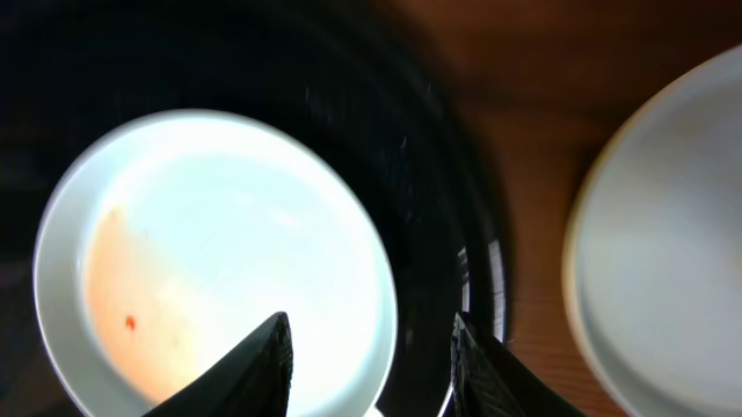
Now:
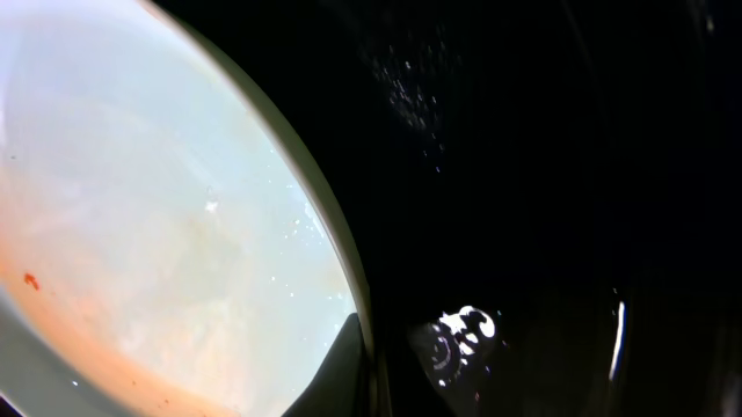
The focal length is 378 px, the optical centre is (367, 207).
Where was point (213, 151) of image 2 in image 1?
[263, 201]
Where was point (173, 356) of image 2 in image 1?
[207, 346]
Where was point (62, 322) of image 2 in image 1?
[110, 335]
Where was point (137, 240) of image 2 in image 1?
[197, 260]
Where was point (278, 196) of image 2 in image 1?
[300, 224]
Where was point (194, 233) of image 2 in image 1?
[241, 251]
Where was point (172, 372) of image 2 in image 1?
[204, 360]
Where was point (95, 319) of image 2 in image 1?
[143, 327]
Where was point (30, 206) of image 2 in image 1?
[115, 243]
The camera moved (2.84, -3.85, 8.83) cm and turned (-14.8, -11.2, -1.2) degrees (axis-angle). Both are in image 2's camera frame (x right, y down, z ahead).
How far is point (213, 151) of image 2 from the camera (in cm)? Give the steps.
Same point in image 1: (263, 201)
Lens distortion: small
With the camera's turn undone = (263, 201) rotated by (14.8, 11.2, 1.2) degrees = (338, 101)
Parallax in x = 338 − 213 = 125 px
Pixels from centre = 338 − 367 = -29 px
Depth = (focal length × move right − pixels from centre × move ahead) / parallax = (378 × 2.84 − (-29) × 8.83) / 125 = (1073.52 − (-256.07)) / 125 = 1329.59 / 125 = 10.6 cm
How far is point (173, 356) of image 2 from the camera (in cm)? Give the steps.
Same point in image 1: (207, 346)
Lens distortion: small
With the camera's turn undone = (207, 346) rotated by (14.8, 11.2, 1.2) degrees = (293, 235)
Parallax in y = 235 − 356 = -121 px
Pixels from centre = 235 − 207 = 28 px
Depth = (focal length × move down − pixels from centre × move ahead) / parallax = (378 × (-3.85) − 28 × 8.83) / (-121) = (-1455.3 − 247.24) / (-121) = -1702.54 / (-121) = 14.1 cm
